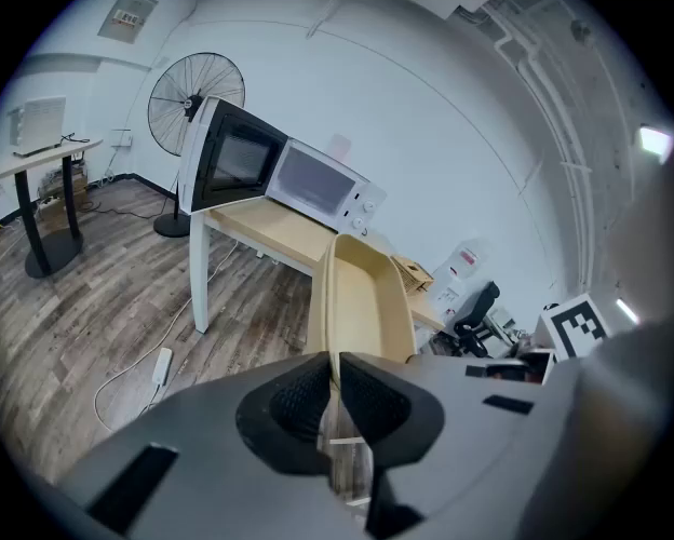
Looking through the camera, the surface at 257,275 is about 1328 millimeters away.
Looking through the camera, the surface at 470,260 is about 1487 millimeters away.
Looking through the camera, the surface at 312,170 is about 586 millimeters away.
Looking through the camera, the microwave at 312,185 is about 621 millimeters away.
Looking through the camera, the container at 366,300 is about 210 millimeters away.
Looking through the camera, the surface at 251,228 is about 412 millimeters away.
